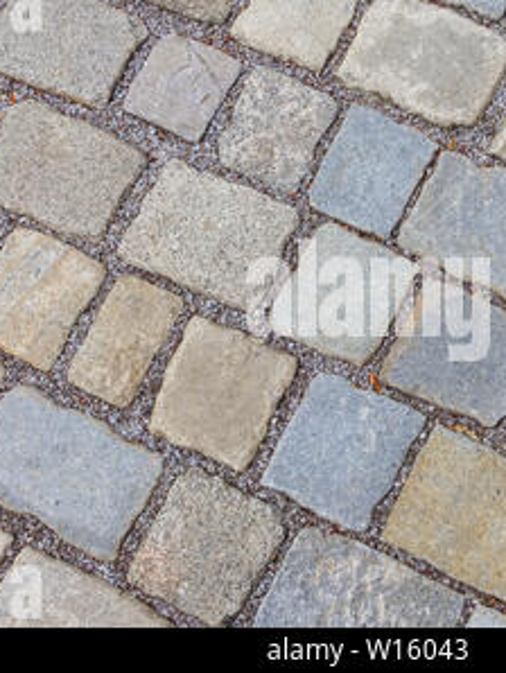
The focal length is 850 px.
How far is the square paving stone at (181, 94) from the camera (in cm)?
244.7
